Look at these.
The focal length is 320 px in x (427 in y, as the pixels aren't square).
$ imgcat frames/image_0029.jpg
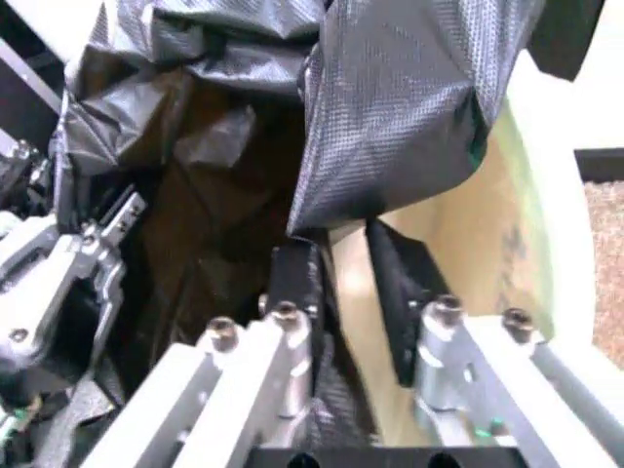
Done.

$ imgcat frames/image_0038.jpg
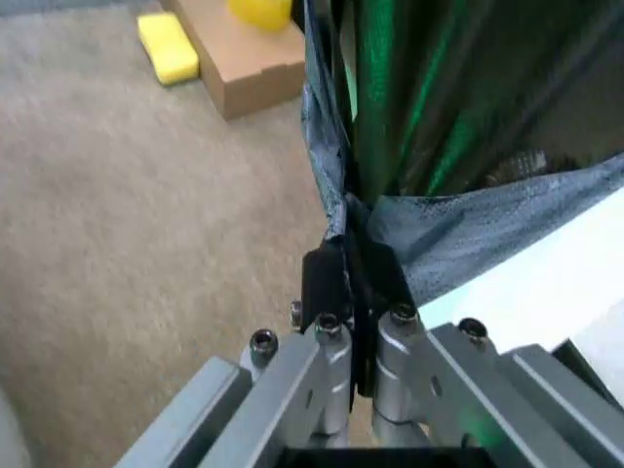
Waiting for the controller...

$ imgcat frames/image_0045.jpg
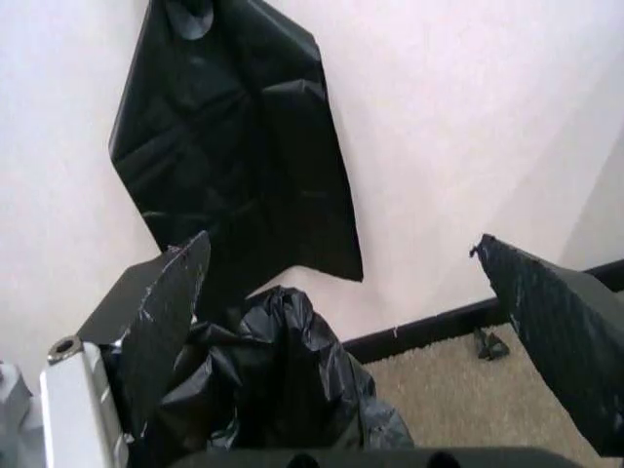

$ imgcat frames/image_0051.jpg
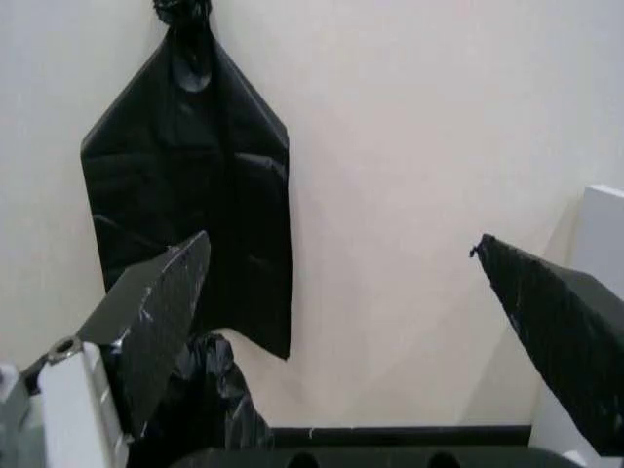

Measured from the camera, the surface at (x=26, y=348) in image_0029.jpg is 14.1 cm away.
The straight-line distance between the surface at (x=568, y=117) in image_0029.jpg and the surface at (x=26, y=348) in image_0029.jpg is 54.2 cm.
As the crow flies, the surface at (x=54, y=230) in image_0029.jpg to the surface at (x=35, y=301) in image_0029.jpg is 3.6 cm.
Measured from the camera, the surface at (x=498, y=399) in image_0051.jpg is 57.3 cm away.
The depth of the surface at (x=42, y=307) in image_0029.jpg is 15.1 cm.
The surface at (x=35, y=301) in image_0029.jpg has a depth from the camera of 15.2 cm.
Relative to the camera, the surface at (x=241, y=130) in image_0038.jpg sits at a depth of 52.1 cm.
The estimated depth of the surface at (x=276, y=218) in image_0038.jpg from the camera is 45.9 cm.
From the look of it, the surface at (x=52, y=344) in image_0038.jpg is 31.0 cm from the camera.
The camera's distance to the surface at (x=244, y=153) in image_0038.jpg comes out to 49.9 cm.
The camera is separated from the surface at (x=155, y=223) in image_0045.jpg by 43.7 cm.
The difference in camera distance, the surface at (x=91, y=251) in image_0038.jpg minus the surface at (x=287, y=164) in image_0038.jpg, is -15.7 cm.
